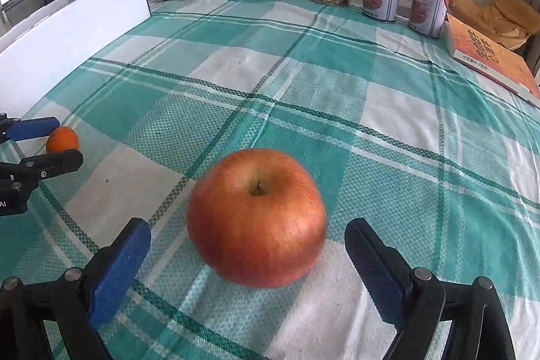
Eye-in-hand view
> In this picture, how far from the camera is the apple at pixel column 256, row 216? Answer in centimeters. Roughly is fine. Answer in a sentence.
The apple at pixel column 256, row 216 is at a depth of 9 cm.
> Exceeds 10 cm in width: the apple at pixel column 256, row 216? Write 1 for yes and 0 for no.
0
